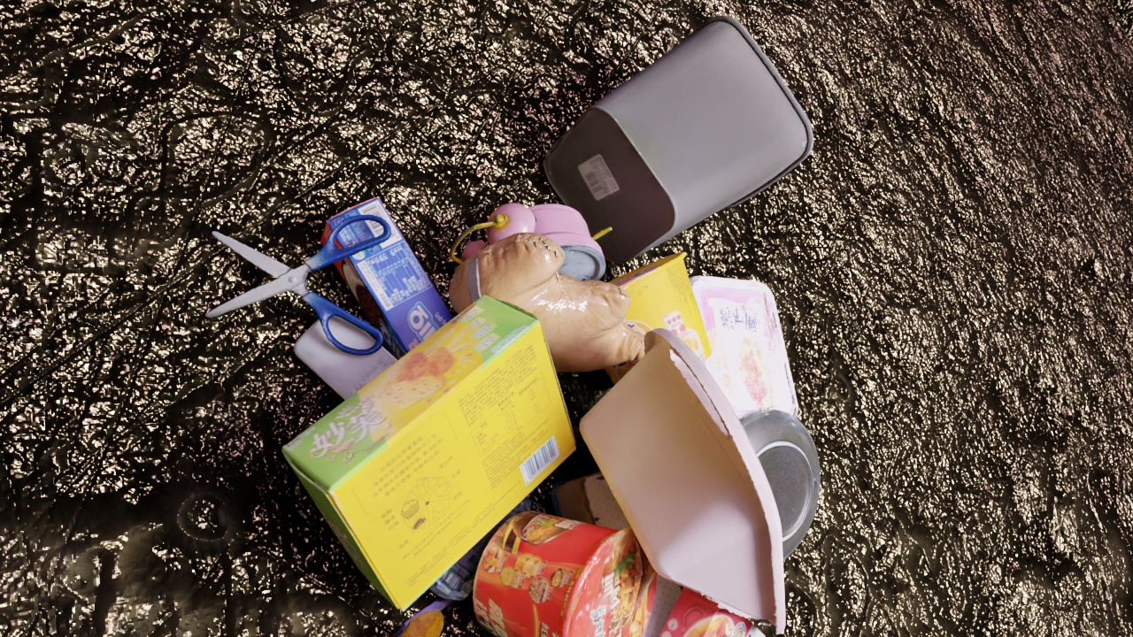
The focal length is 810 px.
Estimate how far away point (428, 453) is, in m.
0.618
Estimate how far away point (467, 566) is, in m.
0.698
